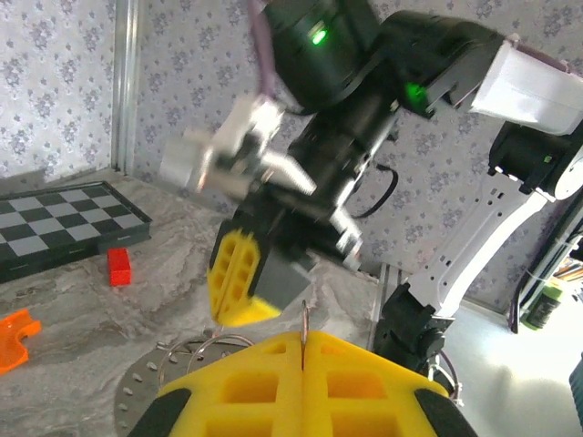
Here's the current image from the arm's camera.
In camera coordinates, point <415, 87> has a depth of 9.5 inches.
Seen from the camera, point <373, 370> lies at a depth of 2.8 inches.
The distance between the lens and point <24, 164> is 27.9 inches.
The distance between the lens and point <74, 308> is 19.9 inches.
